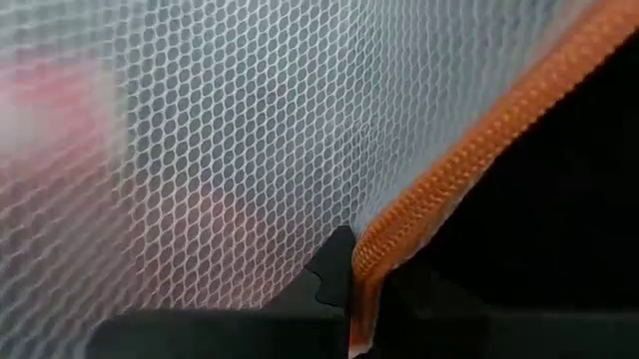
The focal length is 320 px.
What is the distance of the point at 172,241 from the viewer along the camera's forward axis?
0.421ft

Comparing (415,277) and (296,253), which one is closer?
(415,277)

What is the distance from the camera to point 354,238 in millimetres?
92

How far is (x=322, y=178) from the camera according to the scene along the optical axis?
137 mm

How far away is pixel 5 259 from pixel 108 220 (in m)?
0.033

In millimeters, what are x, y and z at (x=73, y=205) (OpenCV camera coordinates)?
(-92, 9, 118)

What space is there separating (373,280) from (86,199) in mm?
111

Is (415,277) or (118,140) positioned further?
(118,140)

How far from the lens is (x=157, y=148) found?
0.414 feet

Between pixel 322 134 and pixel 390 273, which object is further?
pixel 322 134

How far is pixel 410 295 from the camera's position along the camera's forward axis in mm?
61

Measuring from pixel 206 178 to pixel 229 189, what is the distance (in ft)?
0.034

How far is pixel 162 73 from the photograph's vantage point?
0.126 metres

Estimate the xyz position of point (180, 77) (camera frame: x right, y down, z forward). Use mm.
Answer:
(-57, -42, 128)

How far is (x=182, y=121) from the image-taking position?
12.9 centimetres

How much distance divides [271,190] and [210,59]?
59mm

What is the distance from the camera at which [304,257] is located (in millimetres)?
137

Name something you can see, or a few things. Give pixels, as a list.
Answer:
- white mesh pouch (199,150)
